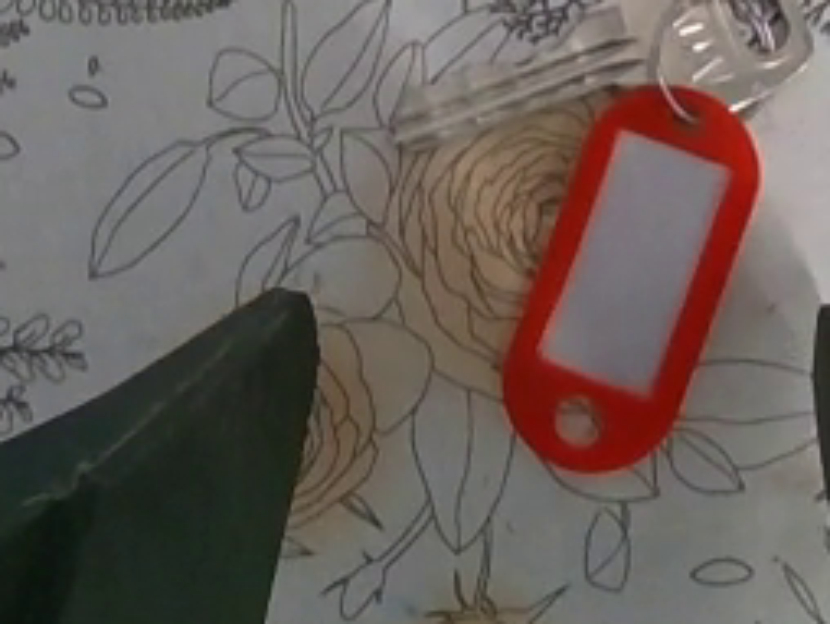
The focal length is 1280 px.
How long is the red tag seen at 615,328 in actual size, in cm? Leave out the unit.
4.8

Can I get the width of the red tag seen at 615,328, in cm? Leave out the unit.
2.2

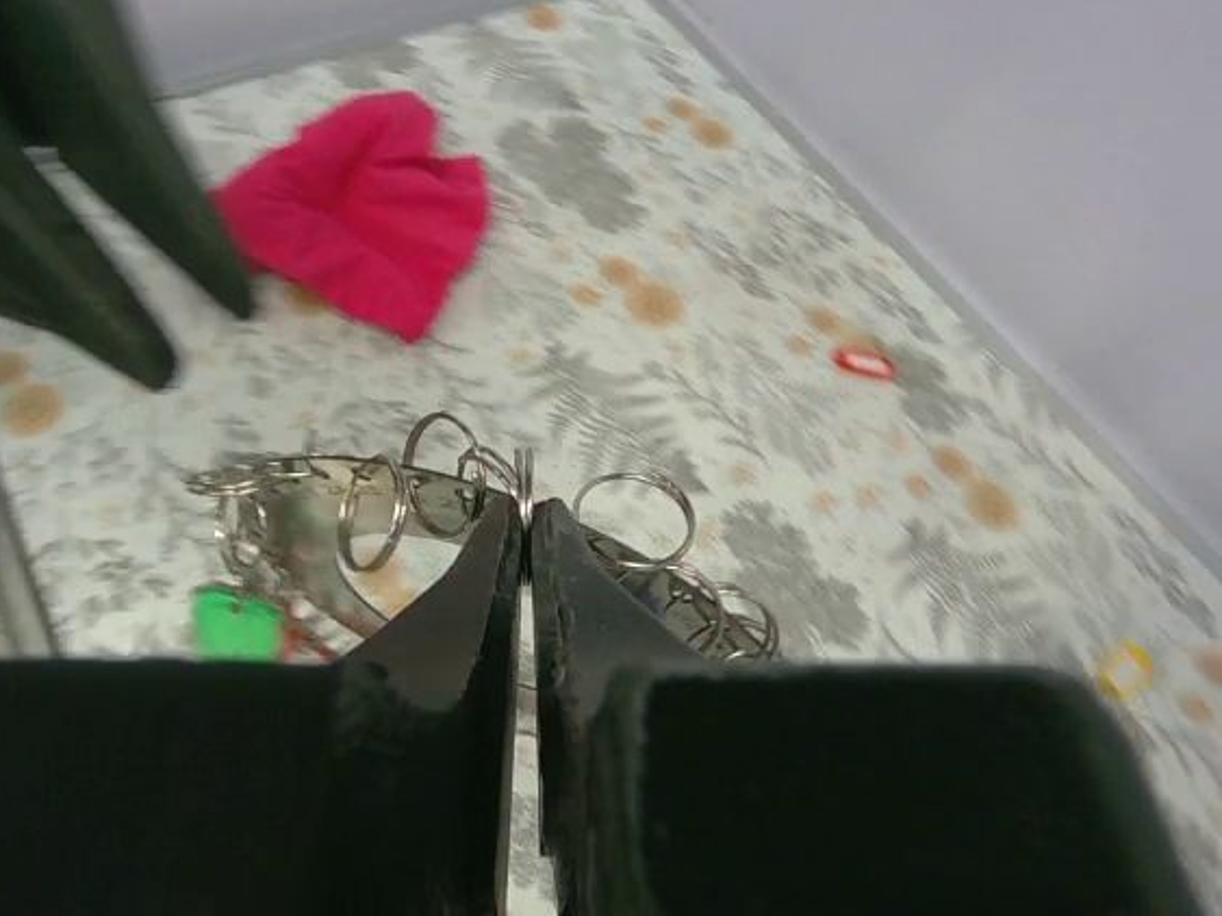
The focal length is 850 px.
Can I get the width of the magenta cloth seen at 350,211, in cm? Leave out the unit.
15.8

